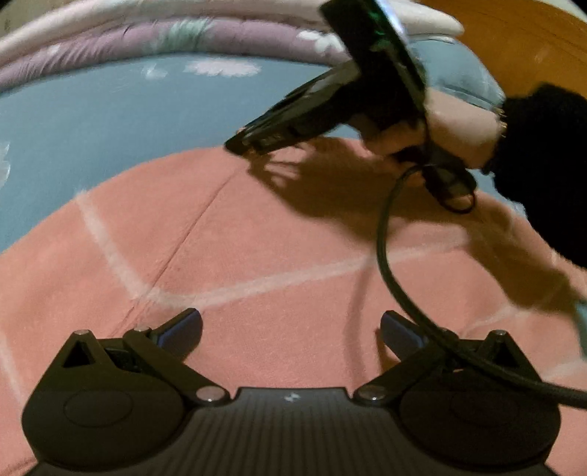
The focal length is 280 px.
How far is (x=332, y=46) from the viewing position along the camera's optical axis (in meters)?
0.569

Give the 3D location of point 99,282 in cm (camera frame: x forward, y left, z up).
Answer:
(12.7, 11.1, -2.5)

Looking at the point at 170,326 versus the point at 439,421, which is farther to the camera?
the point at 170,326

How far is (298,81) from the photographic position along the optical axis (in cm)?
45.6

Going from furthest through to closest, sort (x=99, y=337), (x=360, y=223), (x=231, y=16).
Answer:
(x=231, y=16)
(x=360, y=223)
(x=99, y=337)

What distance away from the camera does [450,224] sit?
232 mm

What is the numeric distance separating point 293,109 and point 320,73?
478 millimetres

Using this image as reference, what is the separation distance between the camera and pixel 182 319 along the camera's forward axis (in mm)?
115

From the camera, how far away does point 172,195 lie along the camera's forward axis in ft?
0.602

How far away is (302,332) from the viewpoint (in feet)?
0.461

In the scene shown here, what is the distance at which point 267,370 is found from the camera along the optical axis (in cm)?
12.2

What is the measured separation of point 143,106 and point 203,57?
0.310 meters

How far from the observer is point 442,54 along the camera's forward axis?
0.560m

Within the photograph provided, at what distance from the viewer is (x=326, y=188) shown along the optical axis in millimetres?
227

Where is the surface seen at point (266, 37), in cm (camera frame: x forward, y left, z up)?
(51.9, 6.2, 47.1)

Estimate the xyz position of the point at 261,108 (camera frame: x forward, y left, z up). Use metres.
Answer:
(0.330, 0.041, 0.169)

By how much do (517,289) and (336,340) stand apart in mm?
200

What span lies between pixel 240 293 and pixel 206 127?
0.203 meters

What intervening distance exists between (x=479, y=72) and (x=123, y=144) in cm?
93.4

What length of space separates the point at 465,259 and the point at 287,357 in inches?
6.96

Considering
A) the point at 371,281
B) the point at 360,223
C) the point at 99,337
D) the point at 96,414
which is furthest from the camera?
the point at 360,223

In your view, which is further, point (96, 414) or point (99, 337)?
point (99, 337)
